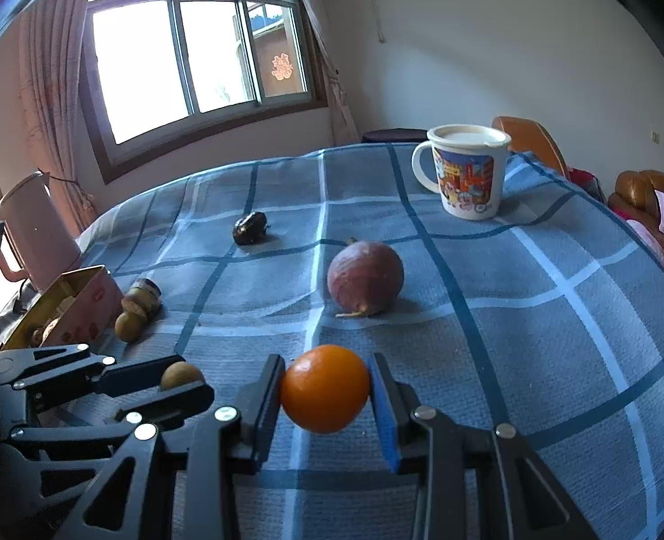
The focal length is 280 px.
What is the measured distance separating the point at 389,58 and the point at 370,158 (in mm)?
2295

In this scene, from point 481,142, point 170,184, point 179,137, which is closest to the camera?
point 481,142

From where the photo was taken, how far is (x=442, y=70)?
1693 millimetres

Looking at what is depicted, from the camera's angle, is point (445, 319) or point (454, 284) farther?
point (454, 284)

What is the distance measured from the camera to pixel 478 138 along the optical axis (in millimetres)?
260

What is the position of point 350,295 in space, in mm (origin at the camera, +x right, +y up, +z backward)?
(11, -15, -167)

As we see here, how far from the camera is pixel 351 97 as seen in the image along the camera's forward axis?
2.26m

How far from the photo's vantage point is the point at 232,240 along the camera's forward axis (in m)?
0.31

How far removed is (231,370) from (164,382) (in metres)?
0.05

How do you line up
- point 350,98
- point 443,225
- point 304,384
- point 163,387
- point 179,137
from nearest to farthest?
point 304,384 < point 163,387 < point 443,225 < point 179,137 < point 350,98

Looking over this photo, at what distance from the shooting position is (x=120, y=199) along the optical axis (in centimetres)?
97.4

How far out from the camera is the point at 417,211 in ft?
1.04

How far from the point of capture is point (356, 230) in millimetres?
288

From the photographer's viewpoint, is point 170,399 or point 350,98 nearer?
point 170,399

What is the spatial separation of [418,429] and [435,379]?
0.249 feet

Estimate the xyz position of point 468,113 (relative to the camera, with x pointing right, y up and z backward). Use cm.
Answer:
(113.0, 131.8, -181.0)

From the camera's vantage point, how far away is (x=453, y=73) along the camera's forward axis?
1.66 metres

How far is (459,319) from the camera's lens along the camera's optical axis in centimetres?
16.7

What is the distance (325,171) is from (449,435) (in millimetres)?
365

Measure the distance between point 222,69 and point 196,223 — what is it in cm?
164.4

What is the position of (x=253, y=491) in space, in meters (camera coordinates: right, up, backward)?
(-0.037, -0.105, -0.096)

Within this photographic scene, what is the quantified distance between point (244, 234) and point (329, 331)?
0.555 feet

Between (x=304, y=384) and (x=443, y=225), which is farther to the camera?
(x=443, y=225)
